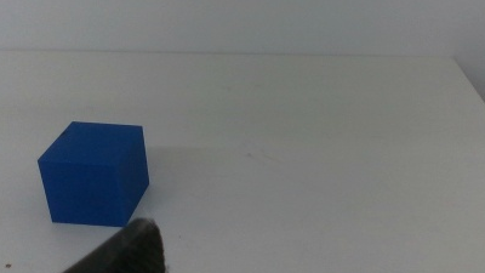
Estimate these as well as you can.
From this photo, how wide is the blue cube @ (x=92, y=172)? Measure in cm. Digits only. 7.6
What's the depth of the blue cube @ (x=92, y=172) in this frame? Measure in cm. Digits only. 35.1
